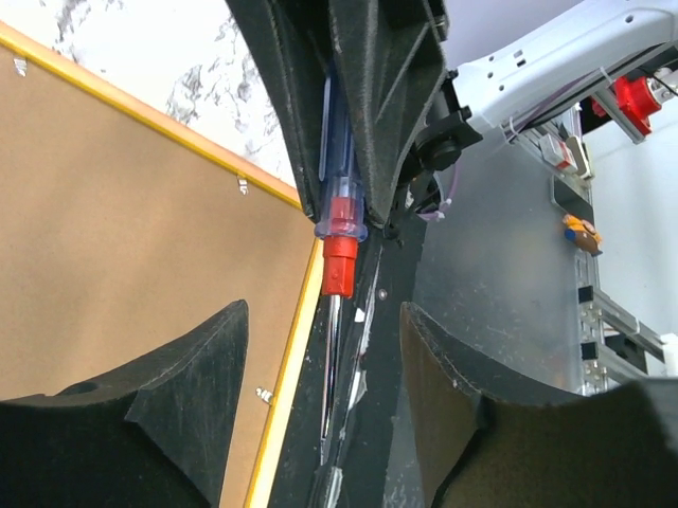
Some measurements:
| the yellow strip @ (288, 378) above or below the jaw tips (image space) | Below. |
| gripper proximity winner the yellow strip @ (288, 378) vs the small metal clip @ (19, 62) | The yellow strip. |
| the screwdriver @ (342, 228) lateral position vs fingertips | Right by 7 millimeters. |
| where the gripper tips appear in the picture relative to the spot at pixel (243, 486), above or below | Above. |
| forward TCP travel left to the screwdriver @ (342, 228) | 26 millimeters. |
